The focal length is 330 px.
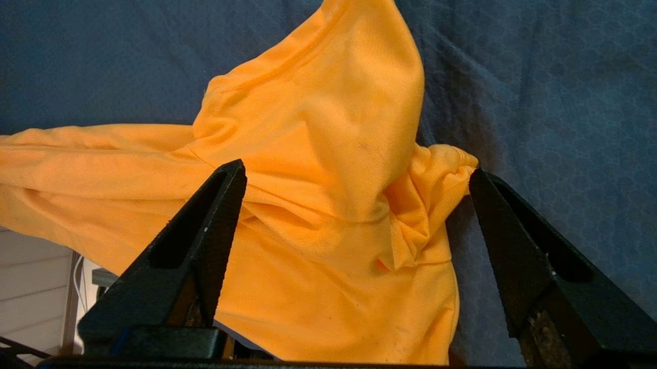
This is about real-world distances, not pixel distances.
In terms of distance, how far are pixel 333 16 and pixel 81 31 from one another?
343 mm

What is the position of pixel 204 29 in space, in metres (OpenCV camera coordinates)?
(-0.113, -0.137, 0.290)

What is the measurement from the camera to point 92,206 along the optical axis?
33.1 centimetres

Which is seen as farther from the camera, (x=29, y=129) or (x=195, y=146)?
(x=29, y=129)

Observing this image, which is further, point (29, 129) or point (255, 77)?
point (29, 129)

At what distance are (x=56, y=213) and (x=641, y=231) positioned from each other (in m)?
0.50

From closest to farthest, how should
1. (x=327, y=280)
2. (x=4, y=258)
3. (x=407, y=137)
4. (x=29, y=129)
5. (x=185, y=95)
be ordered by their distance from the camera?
(x=407, y=137) → (x=327, y=280) → (x=185, y=95) → (x=29, y=129) → (x=4, y=258)

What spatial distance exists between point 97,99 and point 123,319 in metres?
0.39

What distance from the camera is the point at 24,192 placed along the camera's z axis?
1.247 ft

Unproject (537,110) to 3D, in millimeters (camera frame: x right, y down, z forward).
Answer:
(110, -40, 176)

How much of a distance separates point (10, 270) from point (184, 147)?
56.12 inches

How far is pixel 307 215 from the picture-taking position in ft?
0.60

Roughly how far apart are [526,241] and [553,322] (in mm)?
21

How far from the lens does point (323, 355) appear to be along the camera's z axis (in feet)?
0.66

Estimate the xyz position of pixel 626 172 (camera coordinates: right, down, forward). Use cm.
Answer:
(14.5, -0.5, 16.1)

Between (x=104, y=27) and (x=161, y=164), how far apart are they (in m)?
0.21

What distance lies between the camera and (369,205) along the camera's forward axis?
0.518ft

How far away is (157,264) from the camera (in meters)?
0.08

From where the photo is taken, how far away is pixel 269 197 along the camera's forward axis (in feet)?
0.63

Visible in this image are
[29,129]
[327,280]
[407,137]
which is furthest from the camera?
[29,129]

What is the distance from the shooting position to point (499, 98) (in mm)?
181

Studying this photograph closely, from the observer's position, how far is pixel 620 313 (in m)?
0.07

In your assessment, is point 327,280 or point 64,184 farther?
point 64,184
